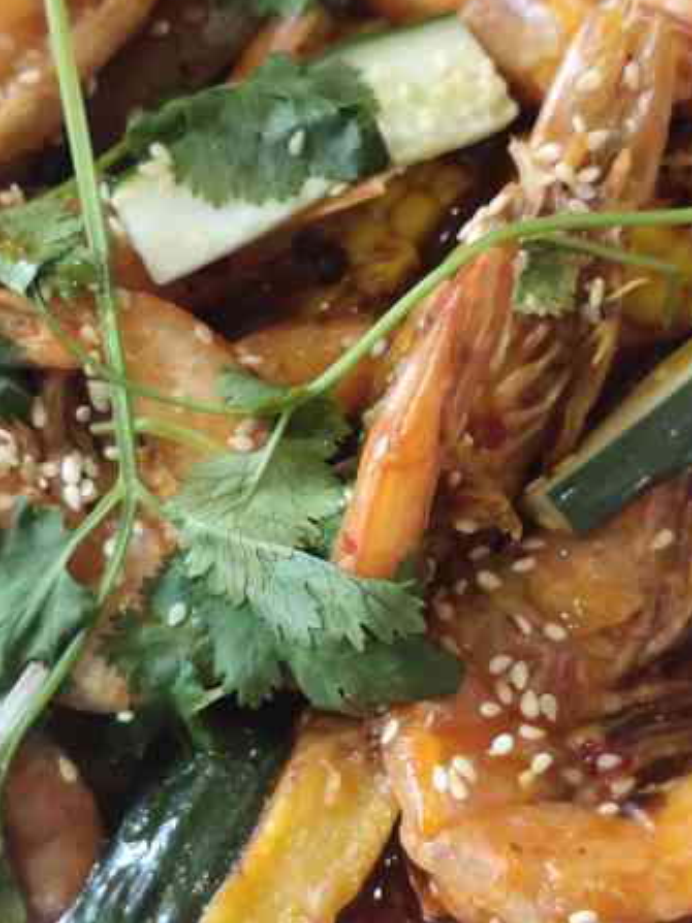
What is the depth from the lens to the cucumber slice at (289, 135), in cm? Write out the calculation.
Edges: (115, 224), (486, 52)
Actual size across the line of sight ≈ 5.9 cm
Size in pixels = √((486 - 115)² + (224 - 52)²) = 409 px
Focal length ≈ 1500 px
Depth = focal length · actual size / size in pixels = 1500 · 5.9 / 409 = 21.6 cm
